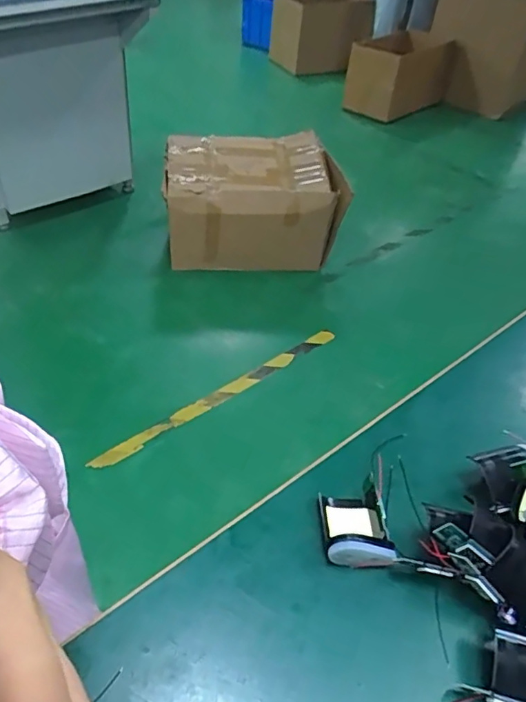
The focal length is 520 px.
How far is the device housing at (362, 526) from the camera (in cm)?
29.0
